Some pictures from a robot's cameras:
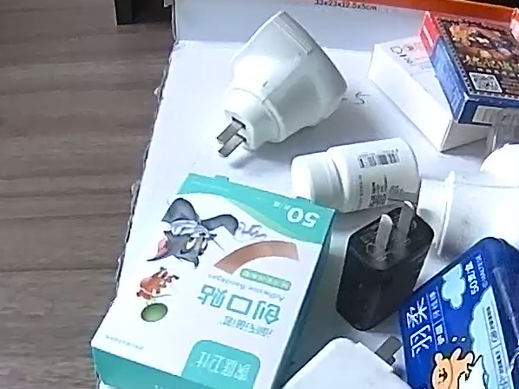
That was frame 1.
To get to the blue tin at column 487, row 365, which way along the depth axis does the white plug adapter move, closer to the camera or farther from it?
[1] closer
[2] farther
1
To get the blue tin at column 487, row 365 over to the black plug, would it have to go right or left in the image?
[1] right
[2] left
2
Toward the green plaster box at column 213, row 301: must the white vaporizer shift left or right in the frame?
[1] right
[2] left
2
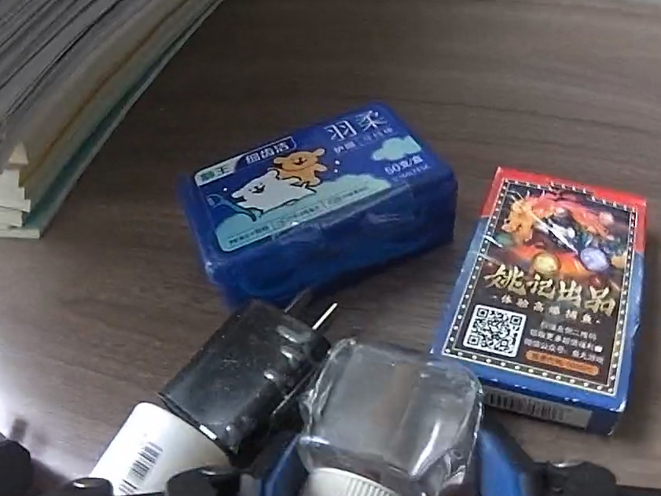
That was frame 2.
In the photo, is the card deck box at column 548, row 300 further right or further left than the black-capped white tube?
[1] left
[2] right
2
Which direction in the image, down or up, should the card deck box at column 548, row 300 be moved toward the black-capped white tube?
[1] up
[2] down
2
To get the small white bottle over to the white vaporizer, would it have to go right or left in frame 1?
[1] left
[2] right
2
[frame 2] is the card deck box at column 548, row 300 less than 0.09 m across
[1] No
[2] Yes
2
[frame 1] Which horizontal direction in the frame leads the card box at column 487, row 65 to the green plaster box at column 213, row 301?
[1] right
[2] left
2
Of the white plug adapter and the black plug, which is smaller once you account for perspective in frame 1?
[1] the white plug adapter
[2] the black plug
2
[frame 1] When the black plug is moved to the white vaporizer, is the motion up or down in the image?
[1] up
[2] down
1
